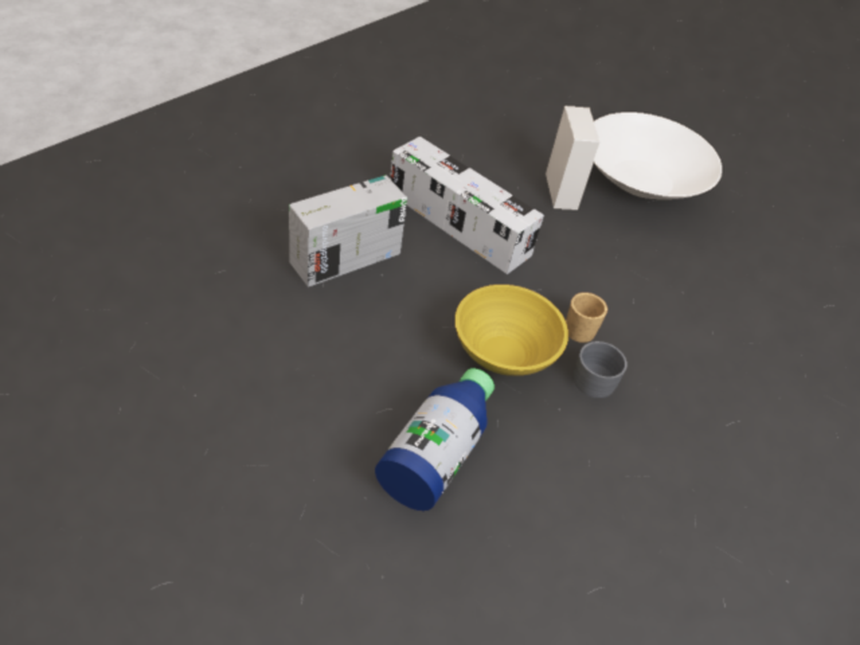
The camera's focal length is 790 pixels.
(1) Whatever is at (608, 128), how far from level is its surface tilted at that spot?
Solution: 45 degrees
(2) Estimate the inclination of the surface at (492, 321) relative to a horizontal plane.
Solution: 45 degrees
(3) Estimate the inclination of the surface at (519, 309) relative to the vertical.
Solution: 36 degrees
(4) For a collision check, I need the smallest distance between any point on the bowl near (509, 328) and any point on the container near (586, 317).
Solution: 0.021 metres
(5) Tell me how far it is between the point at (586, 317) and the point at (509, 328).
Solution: 0.077 metres
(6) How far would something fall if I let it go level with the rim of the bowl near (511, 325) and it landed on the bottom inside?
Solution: 0.041 metres
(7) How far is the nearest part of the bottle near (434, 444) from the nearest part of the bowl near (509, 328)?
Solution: 0.013 metres
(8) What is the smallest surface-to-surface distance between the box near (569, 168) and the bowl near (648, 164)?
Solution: 0.012 metres
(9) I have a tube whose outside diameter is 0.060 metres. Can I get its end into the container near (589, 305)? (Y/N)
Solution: N
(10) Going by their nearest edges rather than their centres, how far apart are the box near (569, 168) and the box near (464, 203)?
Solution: 0.091 metres
